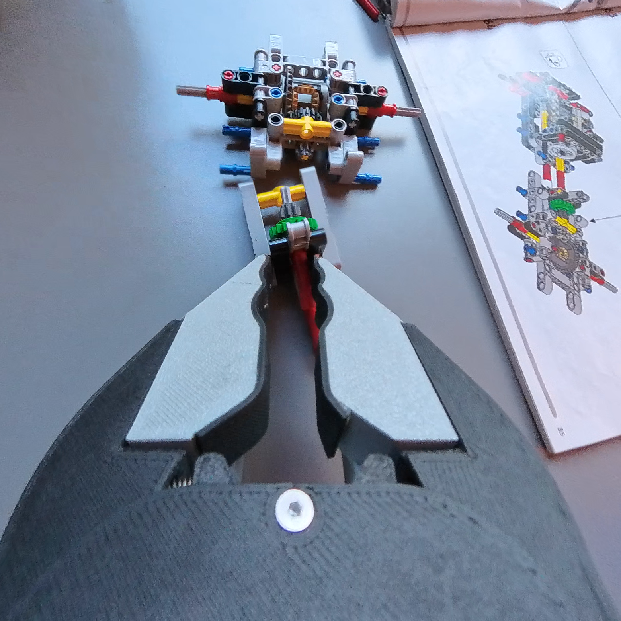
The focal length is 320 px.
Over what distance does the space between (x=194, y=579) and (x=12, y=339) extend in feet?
0.51

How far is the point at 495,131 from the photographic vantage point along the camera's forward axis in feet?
0.63

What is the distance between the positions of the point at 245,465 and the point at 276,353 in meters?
0.05

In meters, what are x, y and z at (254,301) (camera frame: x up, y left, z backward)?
(0.004, 0.019, -0.103)

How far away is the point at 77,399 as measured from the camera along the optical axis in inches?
5.42

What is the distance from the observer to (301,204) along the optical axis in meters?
0.17

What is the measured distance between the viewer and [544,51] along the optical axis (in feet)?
0.70

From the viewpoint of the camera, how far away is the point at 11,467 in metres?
0.13

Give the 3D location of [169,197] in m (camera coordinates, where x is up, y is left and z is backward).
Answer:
(0.061, 0.076, -0.163)

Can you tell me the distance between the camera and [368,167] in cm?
18.1

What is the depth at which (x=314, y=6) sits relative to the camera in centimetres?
20.4

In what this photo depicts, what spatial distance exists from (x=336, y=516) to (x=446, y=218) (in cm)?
17.0

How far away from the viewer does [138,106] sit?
0.563 ft

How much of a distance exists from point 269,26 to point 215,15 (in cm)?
3.6

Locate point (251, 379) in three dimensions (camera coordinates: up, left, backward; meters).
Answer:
(-0.016, 0.015, -0.077)

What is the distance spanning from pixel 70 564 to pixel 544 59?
1.053 ft

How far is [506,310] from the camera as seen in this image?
169mm
